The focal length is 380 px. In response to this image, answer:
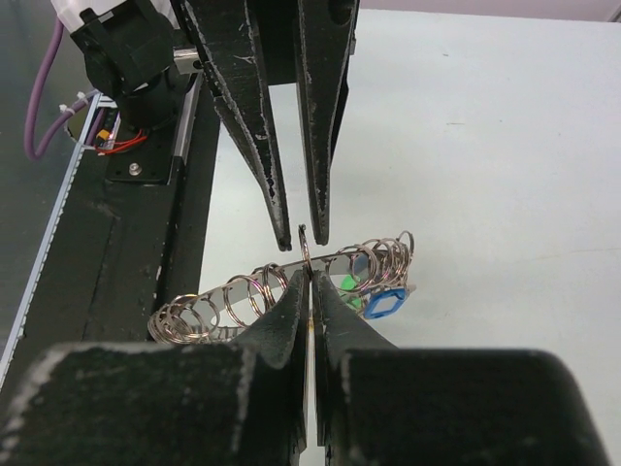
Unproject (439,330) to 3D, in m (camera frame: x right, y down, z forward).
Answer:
(0.125, 0.096, 0.382)

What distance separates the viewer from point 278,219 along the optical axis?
6.04 inches

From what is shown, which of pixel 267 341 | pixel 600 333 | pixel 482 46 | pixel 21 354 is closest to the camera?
pixel 267 341

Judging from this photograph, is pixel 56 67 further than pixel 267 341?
Yes

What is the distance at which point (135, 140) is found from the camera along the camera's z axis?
45.5 centimetres

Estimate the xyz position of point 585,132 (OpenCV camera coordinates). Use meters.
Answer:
(0.376, -0.143, 0.520)

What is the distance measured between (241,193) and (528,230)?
34.0 centimetres

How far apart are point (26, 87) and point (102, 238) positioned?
27.1 cm

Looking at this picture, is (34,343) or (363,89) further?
(363,89)

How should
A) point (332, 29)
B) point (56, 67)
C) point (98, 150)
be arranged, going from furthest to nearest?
point (56, 67) > point (98, 150) > point (332, 29)

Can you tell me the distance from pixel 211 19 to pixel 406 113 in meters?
0.443

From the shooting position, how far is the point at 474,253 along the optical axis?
42.5 centimetres

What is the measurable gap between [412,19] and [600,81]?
30.1 cm

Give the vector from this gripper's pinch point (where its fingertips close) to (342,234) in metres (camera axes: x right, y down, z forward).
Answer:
(0.032, -0.018, 0.277)

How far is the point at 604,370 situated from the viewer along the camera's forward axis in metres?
0.373

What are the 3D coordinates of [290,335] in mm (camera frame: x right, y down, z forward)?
(-5, 22, 85)

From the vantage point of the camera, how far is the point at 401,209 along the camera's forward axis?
446mm

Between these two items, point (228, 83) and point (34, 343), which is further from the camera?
point (34, 343)

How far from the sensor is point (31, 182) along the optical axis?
0.434 m

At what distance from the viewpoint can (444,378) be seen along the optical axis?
3.3cm

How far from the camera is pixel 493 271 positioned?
16.39 inches

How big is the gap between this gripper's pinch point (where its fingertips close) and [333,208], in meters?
0.298

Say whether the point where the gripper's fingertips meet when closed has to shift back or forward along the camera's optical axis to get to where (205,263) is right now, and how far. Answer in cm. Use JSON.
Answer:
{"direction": "forward", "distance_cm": 25.3}

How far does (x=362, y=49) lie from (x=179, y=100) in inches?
11.17

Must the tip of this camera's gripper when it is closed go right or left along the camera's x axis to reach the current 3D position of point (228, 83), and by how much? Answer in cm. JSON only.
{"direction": "left", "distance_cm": 2.7}

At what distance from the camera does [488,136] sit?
0.506m

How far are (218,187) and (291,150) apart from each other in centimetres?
10.2
